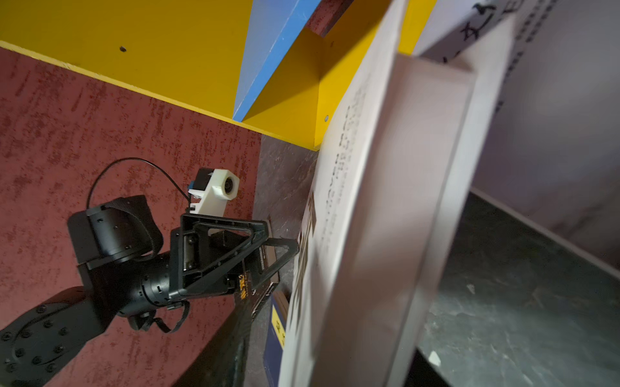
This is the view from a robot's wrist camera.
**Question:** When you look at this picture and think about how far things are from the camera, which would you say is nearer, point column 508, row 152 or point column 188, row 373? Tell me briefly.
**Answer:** Point column 188, row 373, it seems.

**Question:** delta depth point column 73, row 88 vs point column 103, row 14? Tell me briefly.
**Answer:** Just about 10.9 inches.

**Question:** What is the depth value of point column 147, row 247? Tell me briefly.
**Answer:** Close to 9.8 inches.

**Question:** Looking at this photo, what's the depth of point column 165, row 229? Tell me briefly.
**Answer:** About 21.9 inches.

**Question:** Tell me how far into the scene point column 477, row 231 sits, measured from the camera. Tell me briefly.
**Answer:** 6.2 inches.

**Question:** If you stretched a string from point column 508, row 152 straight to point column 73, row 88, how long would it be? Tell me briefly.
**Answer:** Close to 31.2 inches.

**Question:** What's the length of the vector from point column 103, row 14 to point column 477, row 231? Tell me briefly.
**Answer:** About 16.1 inches apart.

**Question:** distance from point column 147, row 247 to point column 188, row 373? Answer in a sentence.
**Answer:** I'd say 9.4 inches.

